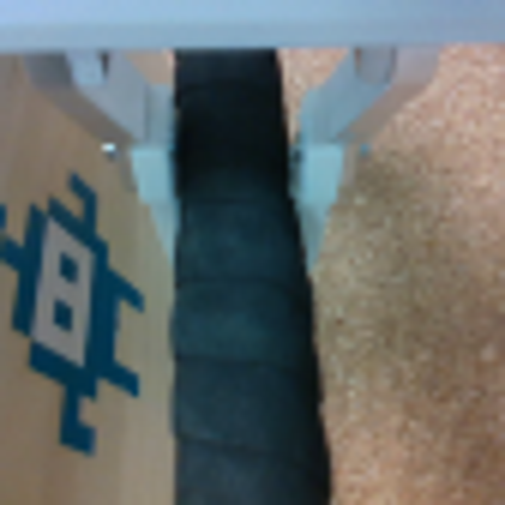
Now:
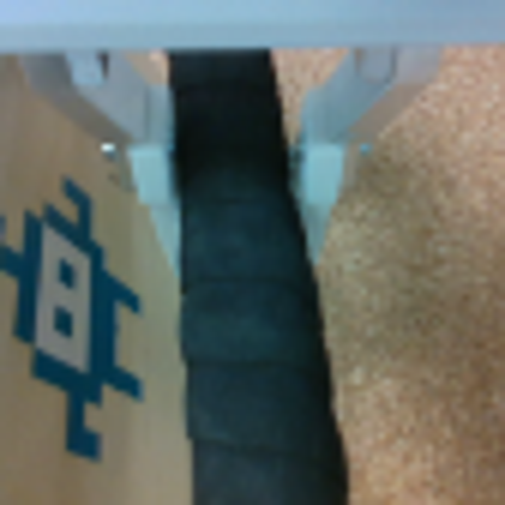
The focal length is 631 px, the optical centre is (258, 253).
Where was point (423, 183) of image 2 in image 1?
out of view
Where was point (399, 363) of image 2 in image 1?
out of view
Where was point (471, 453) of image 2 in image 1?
out of view
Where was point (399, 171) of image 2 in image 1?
out of view
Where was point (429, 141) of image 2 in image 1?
out of view
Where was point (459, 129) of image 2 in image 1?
out of view
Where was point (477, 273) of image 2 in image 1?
out of view
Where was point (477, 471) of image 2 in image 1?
out of view
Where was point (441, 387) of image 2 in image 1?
out of view
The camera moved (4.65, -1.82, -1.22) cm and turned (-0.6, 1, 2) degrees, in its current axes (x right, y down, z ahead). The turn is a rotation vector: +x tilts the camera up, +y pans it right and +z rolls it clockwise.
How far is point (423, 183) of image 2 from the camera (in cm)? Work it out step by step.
In image 1: out of view, so can't triangulate
Estimated depth ≈ 30.2 cm
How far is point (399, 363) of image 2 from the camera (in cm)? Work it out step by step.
In image 1: out of view, so can't triangulate
Estimated depth ≈ 26.8 cm
